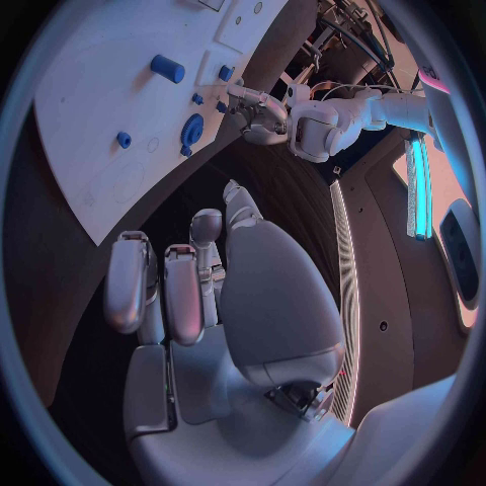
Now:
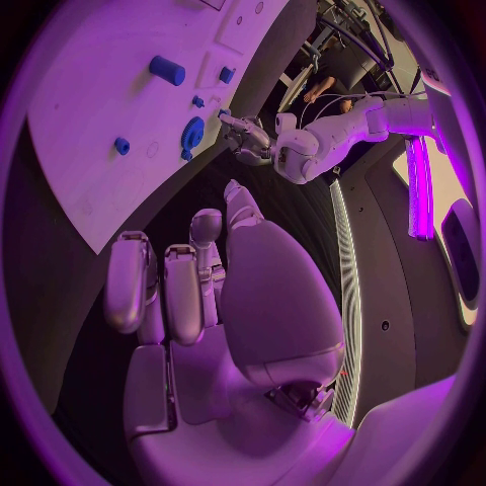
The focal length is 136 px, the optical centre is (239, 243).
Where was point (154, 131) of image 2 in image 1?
[154, 126]
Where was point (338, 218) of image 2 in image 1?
[338, 219]
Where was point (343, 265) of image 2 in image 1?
[343, 265]
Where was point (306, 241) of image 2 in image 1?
[305, 241]
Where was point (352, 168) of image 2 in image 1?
[352, 169]
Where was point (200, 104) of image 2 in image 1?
[200, 101]
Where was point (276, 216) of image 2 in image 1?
[276, 216]
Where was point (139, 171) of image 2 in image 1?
[139, 165]
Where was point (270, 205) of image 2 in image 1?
[270, 204]
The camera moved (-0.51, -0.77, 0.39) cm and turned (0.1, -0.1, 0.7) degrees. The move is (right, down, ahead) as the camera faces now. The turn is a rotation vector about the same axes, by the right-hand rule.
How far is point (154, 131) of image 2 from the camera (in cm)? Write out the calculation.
In image 1: (154, 126)
Lens distortion: too large to triangulate
Depth by eye ≈ 14.6 cm
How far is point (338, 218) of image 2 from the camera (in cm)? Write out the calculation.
In image 1: (338, 219)
Lens distortion: too large to triangulate
Depth by eye ≈ 191.1 cm
